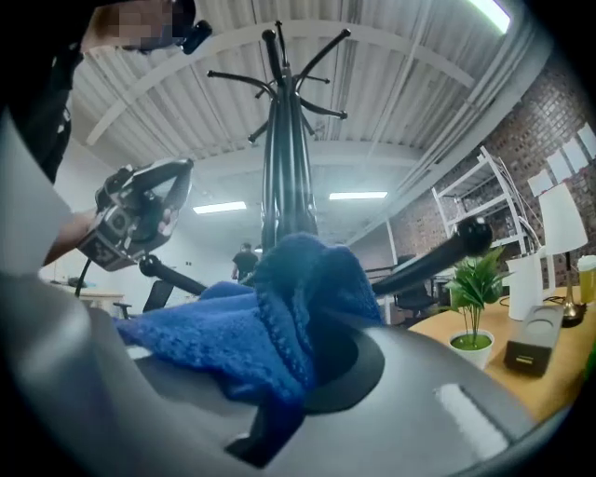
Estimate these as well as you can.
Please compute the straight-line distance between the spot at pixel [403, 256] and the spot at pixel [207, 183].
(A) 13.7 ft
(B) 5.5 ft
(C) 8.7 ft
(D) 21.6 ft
A
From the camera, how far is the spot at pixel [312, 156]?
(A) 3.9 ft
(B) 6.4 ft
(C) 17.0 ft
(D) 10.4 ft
B
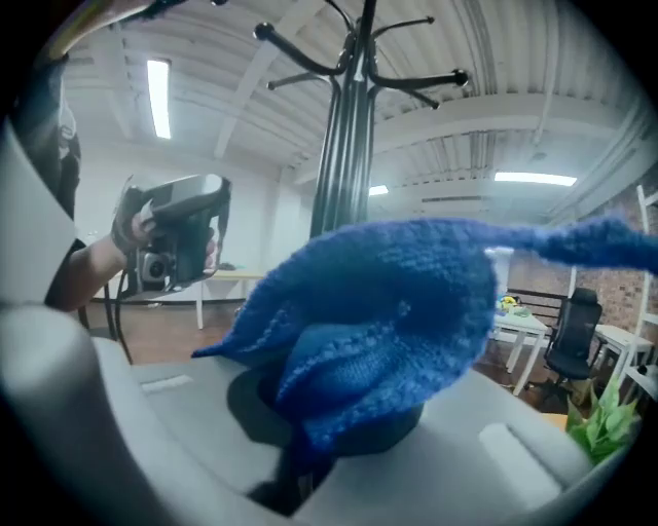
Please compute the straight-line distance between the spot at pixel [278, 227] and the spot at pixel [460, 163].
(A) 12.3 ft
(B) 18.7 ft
A
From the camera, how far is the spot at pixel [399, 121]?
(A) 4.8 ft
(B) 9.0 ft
A
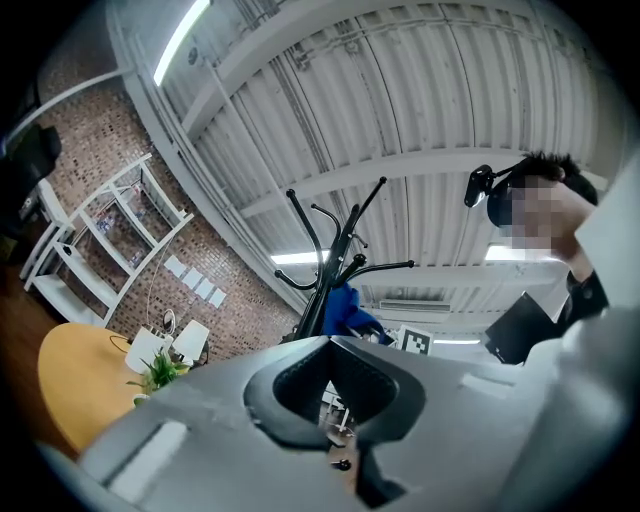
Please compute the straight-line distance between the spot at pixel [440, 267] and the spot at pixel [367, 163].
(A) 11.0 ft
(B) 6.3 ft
B
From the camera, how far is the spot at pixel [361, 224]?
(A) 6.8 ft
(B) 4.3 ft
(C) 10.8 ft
A
